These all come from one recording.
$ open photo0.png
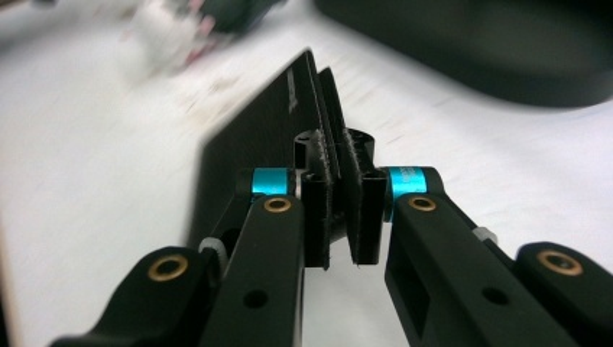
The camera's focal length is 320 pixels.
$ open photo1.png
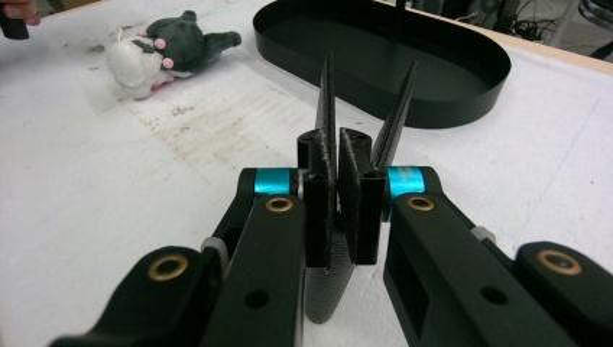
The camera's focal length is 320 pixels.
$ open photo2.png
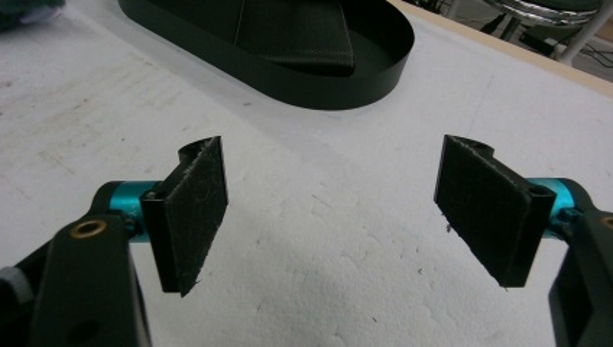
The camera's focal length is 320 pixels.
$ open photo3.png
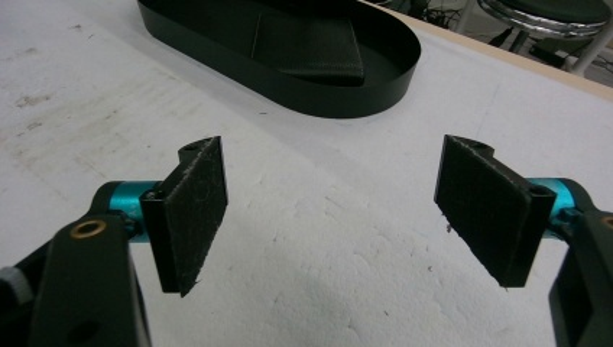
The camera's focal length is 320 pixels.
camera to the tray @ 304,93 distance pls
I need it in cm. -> 23.3 cm.
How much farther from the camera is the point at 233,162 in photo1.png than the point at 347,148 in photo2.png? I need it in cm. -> 4.2 cm.
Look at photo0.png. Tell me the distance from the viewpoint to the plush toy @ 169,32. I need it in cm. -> 25.5 cm.
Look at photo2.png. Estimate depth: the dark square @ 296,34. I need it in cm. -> 26.4 cm.
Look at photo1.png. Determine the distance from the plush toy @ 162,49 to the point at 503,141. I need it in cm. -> 32.5 cm.
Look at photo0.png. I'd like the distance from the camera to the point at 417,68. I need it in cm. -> 23.8 cm.
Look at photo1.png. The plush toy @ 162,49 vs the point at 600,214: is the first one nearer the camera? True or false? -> False.
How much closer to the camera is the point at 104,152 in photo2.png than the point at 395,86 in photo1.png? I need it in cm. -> 12.9 cm.
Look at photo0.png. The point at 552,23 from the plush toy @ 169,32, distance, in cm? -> 31.1 cm.
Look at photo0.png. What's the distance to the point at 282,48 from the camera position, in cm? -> 28.1 cm.
